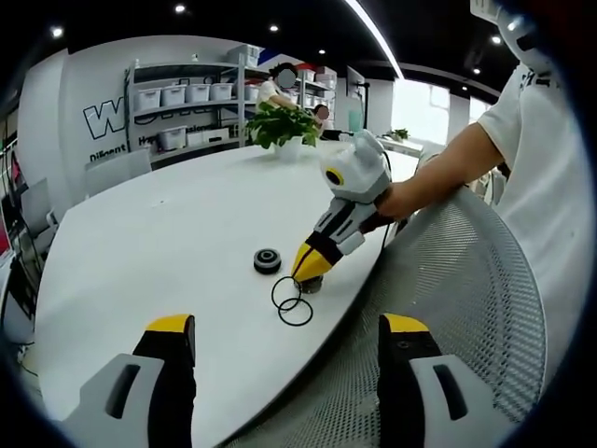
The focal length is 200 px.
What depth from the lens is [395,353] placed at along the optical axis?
64 millimetres

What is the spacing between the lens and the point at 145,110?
1328 mm

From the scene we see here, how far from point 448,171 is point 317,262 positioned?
0.249 meters

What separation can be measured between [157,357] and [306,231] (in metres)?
0.360

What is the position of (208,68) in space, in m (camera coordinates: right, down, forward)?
(-1.129, -2.092, 1.782)

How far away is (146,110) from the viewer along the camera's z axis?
1342 mm

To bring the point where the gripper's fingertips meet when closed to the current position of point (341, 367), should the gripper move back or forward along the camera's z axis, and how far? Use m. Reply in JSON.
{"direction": "forward", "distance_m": 0.061}

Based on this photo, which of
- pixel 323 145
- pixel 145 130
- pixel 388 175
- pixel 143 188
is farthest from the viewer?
pixel 145 130

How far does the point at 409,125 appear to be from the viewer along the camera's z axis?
14.104 ft

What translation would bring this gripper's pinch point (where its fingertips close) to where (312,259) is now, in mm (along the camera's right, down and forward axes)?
(19, -21, 120)

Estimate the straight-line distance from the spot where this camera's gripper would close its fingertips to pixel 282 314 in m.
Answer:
0.133

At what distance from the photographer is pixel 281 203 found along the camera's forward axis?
1.688 feet

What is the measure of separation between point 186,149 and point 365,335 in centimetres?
251.0

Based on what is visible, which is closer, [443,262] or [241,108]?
[443,262]

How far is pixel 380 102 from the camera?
14.750 ft

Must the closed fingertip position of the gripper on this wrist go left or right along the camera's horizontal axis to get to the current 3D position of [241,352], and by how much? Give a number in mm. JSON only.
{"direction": "left", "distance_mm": 63}

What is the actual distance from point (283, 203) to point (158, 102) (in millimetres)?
2114

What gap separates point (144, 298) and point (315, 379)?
269 millimetres

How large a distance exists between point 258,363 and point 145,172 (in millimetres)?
1249

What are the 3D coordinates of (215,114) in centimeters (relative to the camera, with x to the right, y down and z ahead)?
(-123.0, -177.9, 256.2)

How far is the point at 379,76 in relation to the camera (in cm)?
405.8

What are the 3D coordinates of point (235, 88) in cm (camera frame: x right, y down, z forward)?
(-84.8, -201.1, 224.3)

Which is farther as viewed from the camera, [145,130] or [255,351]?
[145,130]

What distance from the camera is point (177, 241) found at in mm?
356

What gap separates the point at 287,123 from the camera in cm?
83.9

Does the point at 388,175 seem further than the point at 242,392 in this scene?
Yes

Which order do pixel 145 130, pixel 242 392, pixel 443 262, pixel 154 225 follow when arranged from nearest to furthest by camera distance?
pixel 242 392 → pixel 443 262 → pixel 154 225 → pixel 145 130
